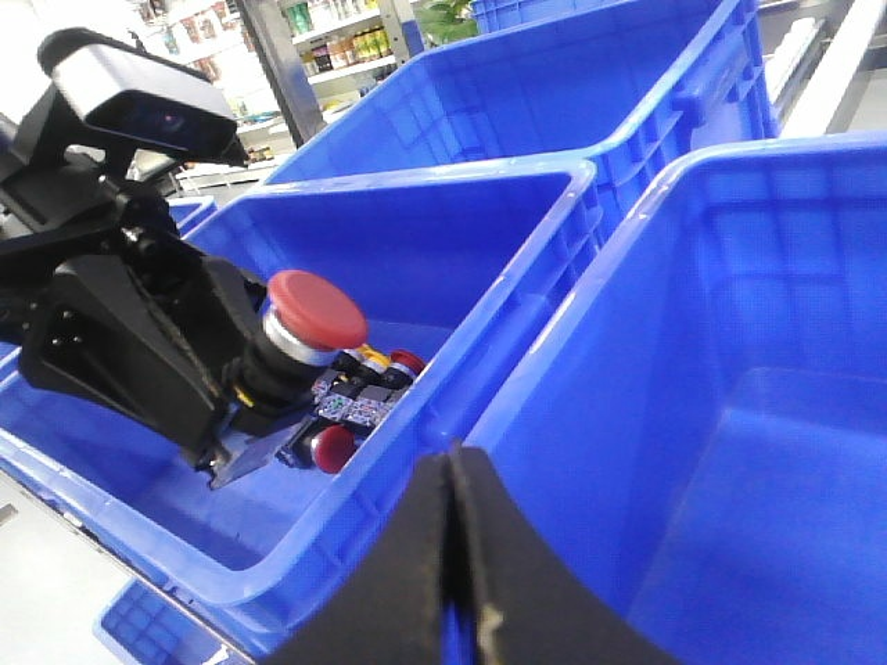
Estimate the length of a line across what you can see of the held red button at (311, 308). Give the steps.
Real size ≈ 3.6 cm
Edges: (275, 276), (356, 347)
Apparent size = sqrt((356 - 275)^2 + (347 - 276)^2) = 108 px
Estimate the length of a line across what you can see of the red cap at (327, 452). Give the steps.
Real size ≈ 3.5 cm
Edges: (317, 466), (346, 430)
Apparent size = sqrt((346 - 317)^2 + (466 - 430)^2) = 46 px
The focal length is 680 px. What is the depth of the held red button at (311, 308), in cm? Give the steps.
Distance = focal length * real size / apparent size = 680 * 3.6 / 108 = 22.7 cm
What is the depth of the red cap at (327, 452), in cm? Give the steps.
Distance = focal length * real size / apparent size = 680 * 3.5 / 46 = 51.7 cm
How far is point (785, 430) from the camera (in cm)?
41.0
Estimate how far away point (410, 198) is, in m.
0.54
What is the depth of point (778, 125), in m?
0.68
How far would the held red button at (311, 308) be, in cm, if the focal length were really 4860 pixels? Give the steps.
Distance = focal length * real size / apparent size = 4860 * 3.6 / 108 = 162.0 cm
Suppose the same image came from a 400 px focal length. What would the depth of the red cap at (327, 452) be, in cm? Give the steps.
Distance = focal length * real size / apparent size = 400 * 3.5 / 46 = 30.4 cm
